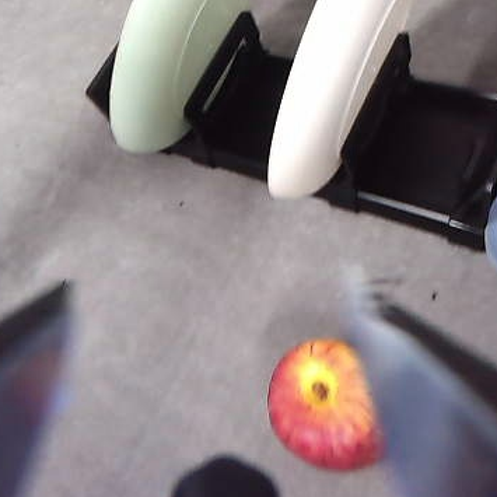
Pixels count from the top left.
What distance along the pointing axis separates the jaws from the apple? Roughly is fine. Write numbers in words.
Seventeen centimetres
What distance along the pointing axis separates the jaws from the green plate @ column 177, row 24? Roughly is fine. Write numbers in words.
Thirty-one centimetres
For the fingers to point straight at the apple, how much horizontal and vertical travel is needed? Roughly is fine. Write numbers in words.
Right six centimetres and down eighteen centimetres
